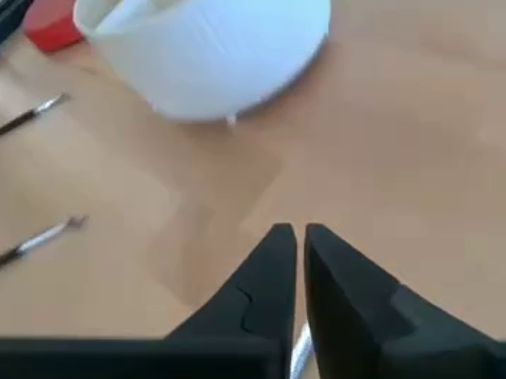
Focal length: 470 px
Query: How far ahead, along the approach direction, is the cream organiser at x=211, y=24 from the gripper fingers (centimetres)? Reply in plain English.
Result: It's 15.7 cm.
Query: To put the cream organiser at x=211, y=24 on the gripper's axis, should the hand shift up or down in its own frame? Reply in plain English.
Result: Move the gripper up.
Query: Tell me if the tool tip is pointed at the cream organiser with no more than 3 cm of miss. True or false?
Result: false
